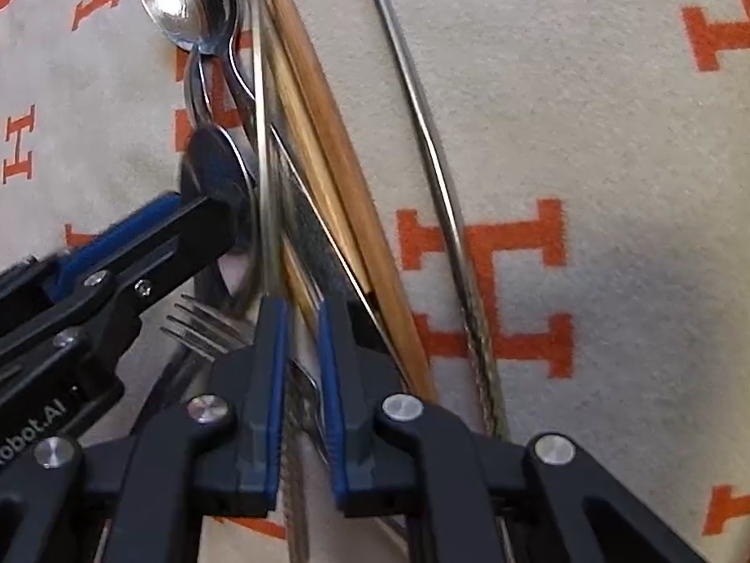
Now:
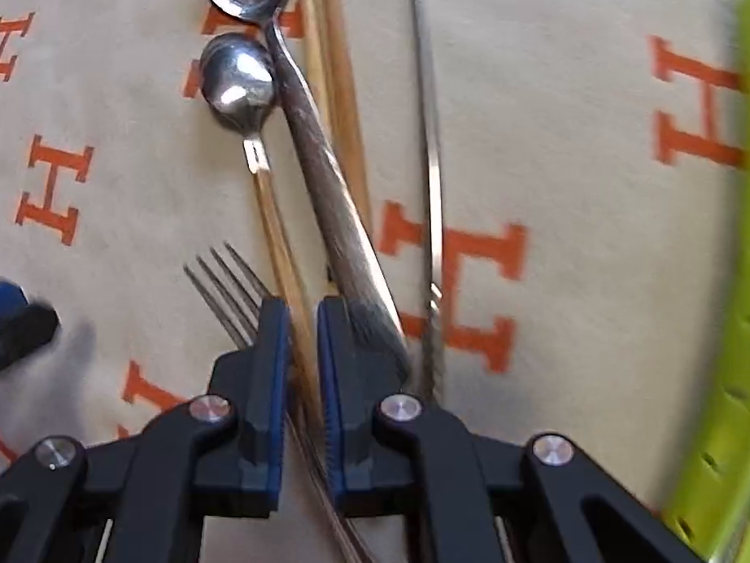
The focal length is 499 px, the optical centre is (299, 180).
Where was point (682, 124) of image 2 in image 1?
[718, 14]
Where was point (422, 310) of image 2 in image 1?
[461, 324]
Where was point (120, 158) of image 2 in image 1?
hidden
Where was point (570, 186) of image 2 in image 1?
[602, 137]
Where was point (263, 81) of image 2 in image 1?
moved
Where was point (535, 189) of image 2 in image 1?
[561, 153]
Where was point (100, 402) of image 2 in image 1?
hidden
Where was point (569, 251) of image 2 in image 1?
[620, 218]
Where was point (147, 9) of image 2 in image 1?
[123, 72]
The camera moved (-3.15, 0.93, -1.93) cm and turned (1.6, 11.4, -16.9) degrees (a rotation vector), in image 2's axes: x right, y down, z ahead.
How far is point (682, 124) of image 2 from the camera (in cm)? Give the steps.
In image 1: (718, 14)
Lens distortion: too large to triangulate
Estimated depth ≈ 12.5 cm
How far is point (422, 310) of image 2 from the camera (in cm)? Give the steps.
In image 1: (461, 324)
Lens distortion: too large to triangulate
Estimated depth ≈ 14.2 cm
